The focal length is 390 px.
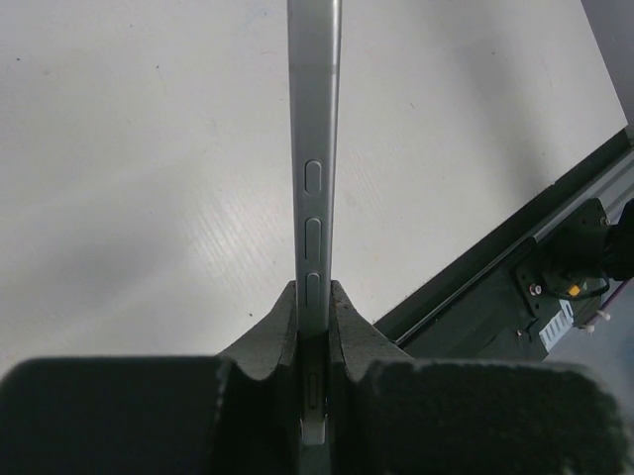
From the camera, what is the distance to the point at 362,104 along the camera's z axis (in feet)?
1.256

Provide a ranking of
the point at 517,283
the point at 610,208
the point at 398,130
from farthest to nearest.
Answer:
the point at 610,208 → the point at 517,283 → the point at 398,130

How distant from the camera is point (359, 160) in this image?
0.376 meters

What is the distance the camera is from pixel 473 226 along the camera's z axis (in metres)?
0.433

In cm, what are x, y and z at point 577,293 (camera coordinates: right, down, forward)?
(31.8, 6.1, 47.5)

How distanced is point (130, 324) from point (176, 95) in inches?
7.13

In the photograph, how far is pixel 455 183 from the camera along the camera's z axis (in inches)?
16.80

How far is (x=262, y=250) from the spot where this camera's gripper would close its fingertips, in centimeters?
18.6

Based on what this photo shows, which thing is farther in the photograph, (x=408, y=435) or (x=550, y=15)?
(x=550, y=15)

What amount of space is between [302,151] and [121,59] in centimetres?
28.6

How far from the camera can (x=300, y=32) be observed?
0.227ft

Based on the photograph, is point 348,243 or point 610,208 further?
point 610,208

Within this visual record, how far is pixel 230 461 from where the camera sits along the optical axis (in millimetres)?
41

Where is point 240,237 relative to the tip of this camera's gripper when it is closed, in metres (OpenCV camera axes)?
(-0.064, -0.022, 0.173)

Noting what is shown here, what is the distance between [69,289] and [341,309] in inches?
9.45

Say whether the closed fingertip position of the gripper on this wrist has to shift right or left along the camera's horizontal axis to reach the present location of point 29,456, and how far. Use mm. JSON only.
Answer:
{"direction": "left", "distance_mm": 20}

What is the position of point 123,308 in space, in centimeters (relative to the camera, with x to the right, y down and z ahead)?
(-14.3, 4.7, 28.2)

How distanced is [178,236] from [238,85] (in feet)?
0.454

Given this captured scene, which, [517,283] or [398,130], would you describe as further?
[517,283]

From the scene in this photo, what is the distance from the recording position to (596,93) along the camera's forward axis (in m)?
0.550

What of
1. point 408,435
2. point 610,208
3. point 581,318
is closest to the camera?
point 408,435

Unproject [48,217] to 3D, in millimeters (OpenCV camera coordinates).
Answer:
(-188, -18, 266)

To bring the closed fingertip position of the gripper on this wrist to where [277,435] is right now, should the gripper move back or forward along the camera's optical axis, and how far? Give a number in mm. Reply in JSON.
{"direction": "back", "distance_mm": 89}

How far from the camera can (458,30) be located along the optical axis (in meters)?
0.445

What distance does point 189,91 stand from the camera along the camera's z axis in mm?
313

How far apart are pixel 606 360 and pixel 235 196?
52.7cm

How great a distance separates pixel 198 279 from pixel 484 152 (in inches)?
13.70
